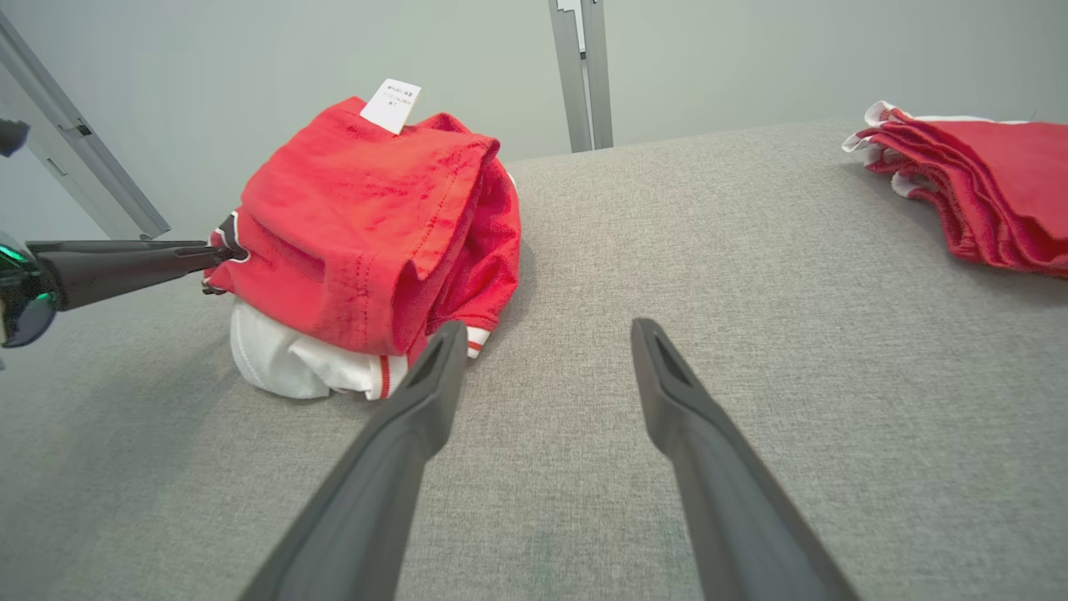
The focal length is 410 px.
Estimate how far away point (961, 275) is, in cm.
20.1
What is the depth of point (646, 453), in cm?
17.1
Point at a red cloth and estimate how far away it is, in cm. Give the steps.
Position in the image: (376, 215)
Opposite edges: (258, 171), (515, 286)
Apparent size = √((515 − 258)² + (286 − 171)²) = 282 px
Actual size ≈ 15.9 cm
Depth = focal length × actual size / apparent size = 410 × 15.9 / 282 = 23.1 cm
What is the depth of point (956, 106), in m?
0.617
